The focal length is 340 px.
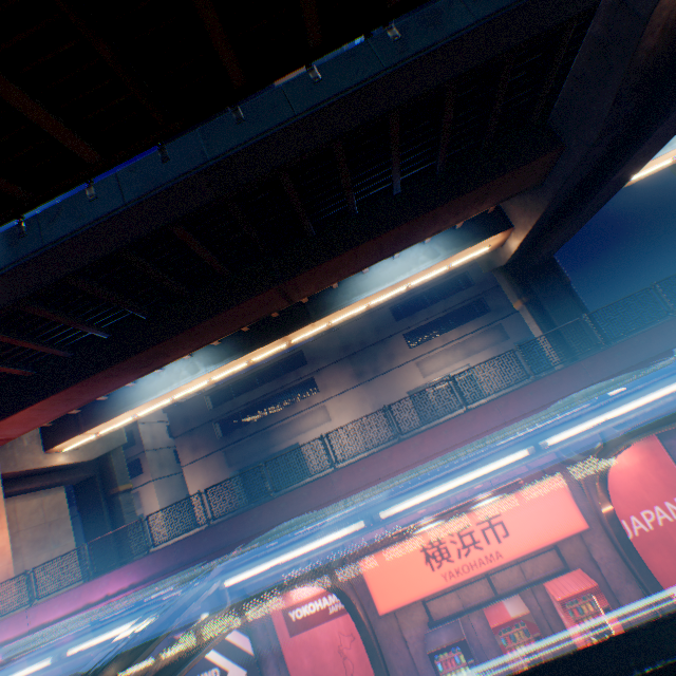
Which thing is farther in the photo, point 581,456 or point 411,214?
point 411,214

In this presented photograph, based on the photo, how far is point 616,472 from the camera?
10.0 metres

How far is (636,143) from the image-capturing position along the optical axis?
1101 centimetres

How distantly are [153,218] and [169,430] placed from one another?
37552 mm

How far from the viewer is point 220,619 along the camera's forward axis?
14.4ft

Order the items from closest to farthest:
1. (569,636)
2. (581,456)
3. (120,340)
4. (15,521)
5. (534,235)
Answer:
(581,456) < (569,636) < (120,340) < (534,235) < (15,521)

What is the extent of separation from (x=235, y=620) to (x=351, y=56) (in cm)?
1320

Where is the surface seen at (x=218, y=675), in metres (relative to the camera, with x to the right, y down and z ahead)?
(-3.76, 10.58, 10.60)

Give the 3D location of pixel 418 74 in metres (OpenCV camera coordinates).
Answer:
(2.23, -7.27, 9.33)

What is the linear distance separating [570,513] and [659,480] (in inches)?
108

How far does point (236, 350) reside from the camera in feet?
59.3

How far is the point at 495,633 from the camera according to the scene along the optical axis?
8938mm

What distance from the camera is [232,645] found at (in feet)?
35.1

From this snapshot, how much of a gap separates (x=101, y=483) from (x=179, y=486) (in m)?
15.3

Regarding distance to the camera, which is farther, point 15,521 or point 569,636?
point 15,521

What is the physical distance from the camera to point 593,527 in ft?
32.8

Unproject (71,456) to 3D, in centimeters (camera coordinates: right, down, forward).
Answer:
(-1567, 698, 1986)

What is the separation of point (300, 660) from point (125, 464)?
19.5 meters

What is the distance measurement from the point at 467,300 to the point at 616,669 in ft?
111

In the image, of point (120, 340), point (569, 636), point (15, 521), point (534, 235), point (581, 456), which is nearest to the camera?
point (581, 456)

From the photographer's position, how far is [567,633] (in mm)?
9531

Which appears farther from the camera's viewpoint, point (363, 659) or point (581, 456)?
point (363, 659)

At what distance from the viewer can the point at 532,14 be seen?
9148 mm
